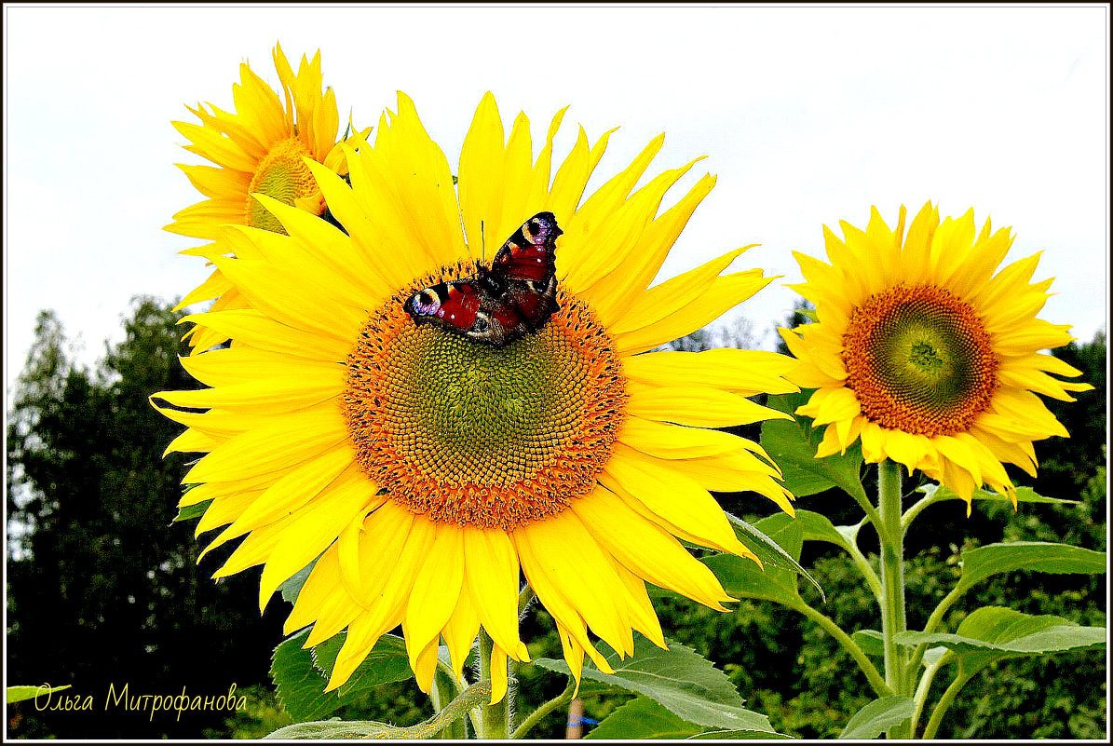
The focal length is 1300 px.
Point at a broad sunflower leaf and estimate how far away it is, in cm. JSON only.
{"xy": [674, 684], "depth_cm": 37.3}
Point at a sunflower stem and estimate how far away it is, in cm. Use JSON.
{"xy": [892, 580], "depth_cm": 57.5}
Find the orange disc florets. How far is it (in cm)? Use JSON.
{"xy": [483, 413], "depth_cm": 35.6}
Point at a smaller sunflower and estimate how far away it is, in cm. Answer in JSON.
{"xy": [929, 349], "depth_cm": 59.0}
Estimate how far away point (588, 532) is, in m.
0.350
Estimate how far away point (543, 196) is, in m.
0.339
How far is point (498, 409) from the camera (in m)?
0.357
